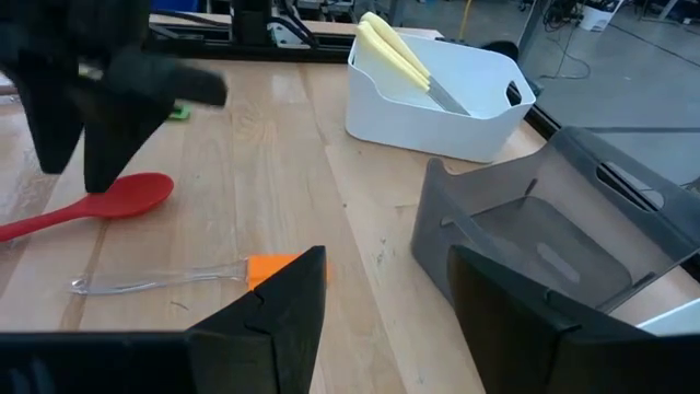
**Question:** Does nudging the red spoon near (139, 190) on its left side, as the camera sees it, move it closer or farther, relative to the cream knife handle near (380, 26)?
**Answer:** closer

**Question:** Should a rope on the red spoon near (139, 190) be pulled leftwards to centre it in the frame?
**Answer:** no

